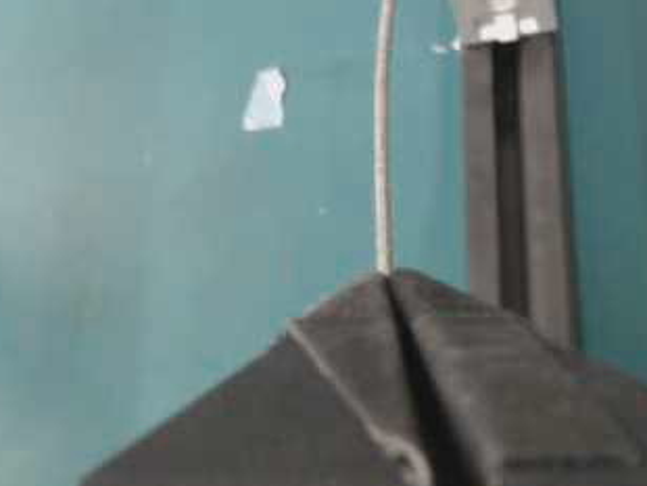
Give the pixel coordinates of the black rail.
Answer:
(510, 211)
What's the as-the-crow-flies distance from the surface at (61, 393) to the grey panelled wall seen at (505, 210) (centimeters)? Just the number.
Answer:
Grey panelled wall not visible
